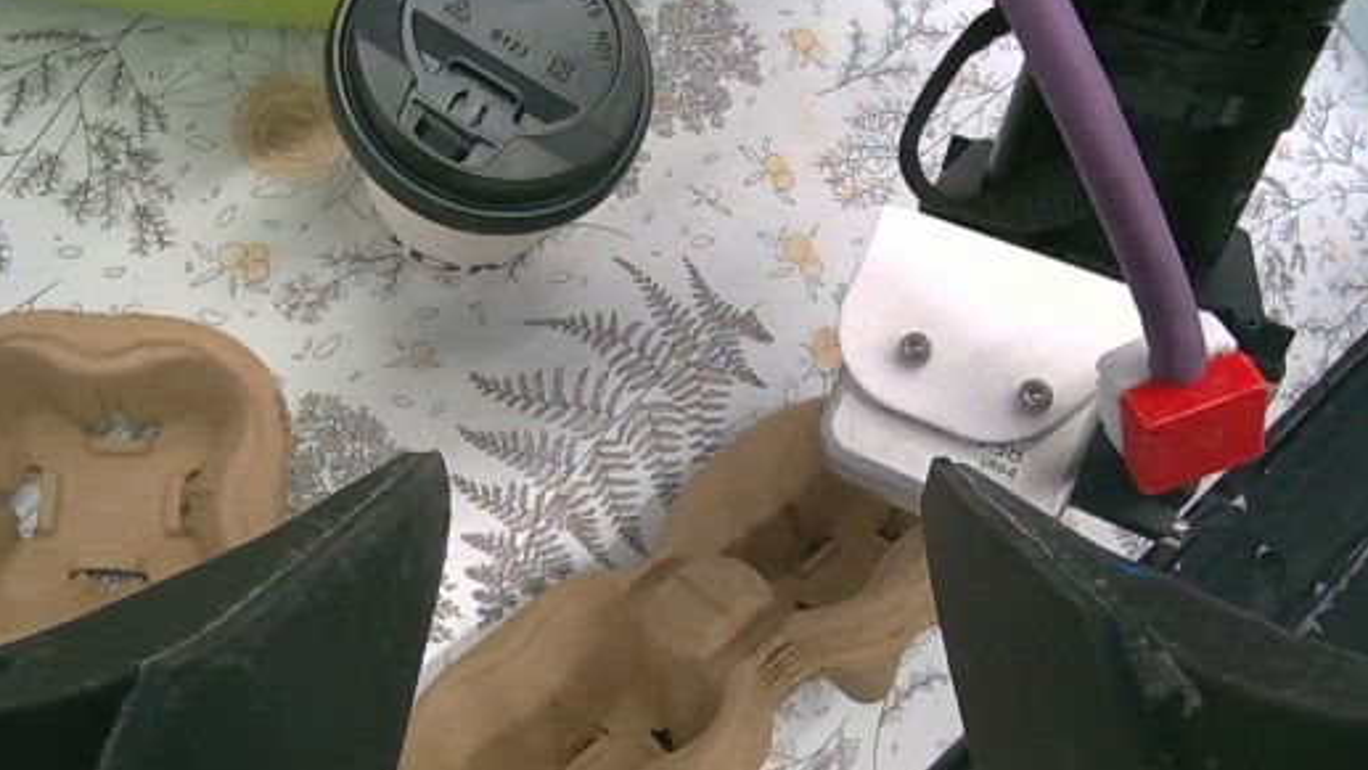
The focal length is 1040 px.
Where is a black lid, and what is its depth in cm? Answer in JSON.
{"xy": [488, 62], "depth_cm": 27.8}
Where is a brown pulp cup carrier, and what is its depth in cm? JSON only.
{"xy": [588, 750], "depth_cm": 33.7}
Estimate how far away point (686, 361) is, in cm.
40.3
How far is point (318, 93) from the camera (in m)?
0.38
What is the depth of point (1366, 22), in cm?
54.8
